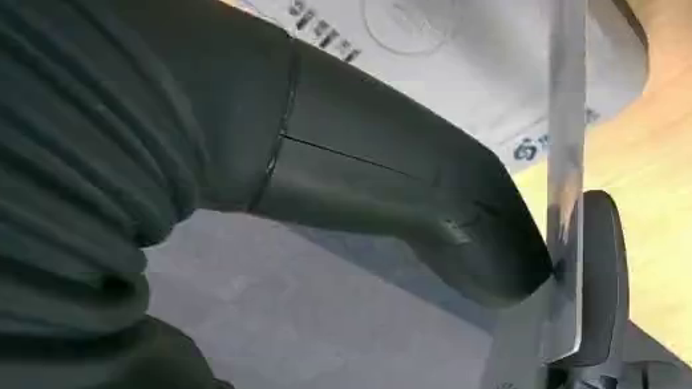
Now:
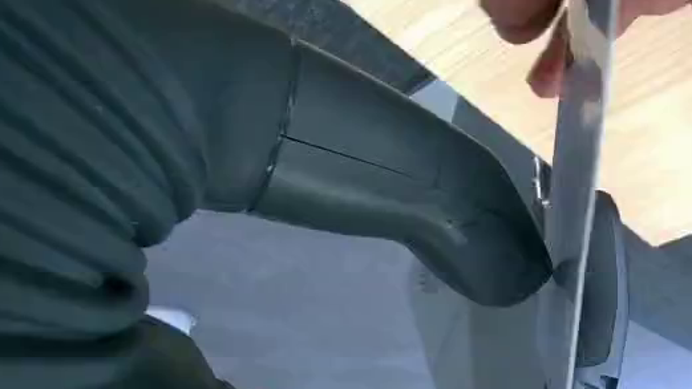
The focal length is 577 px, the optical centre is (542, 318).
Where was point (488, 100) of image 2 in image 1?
[656, 323]
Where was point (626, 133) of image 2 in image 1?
out of view
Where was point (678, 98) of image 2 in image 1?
out of view
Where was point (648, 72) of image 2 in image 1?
out of view
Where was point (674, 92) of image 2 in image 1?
out of view
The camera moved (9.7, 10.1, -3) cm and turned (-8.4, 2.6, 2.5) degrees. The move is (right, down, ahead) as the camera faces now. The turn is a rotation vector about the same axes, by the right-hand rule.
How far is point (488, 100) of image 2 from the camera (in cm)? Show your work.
Match in image 1: (656, 323)
Lens distortion: small
Without the rotation = (656, 323) rotated by (8.4, -2.6, -2.5) degrees = (628, 234)
Parallax in x = 628 - 488 = 140 px
Pixels from centre = 628 - 542 = 86 px
Depth = (focal length * move right - pixels from centre * move ahead) / parallax = (577 * 9.7 - 86 * (-3)) / 140 = (5596.9 - (-258)) / 140 = 5854.9 / 140 = 41.8 cm
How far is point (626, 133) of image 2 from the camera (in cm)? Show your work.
Match in image 1: out of view, so can't triangulate
Estimated depth: about 45.5 cm
